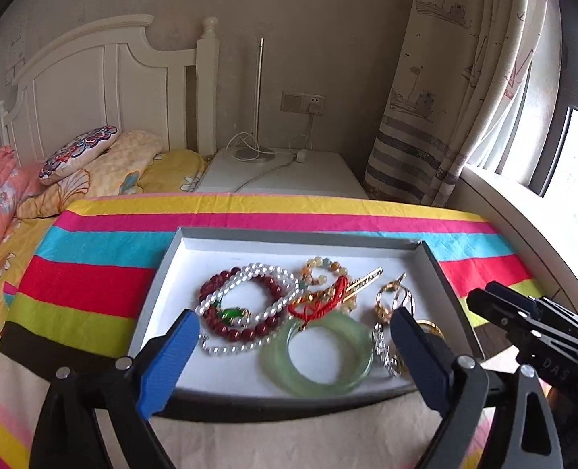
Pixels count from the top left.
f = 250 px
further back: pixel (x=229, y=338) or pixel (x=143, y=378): Pixel (x=229, y=338).
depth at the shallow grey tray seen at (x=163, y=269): 21.1 cm.
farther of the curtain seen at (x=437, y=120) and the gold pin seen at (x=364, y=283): The curtain.
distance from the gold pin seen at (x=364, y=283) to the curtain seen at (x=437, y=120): 66.4 cm.
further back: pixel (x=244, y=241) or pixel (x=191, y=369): Pixel (x=244, y=241).
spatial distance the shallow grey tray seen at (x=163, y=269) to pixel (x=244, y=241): 9.3 cm.
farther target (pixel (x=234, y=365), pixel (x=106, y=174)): Pixel (x=106, y=174).
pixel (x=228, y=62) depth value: 77.6 cm.
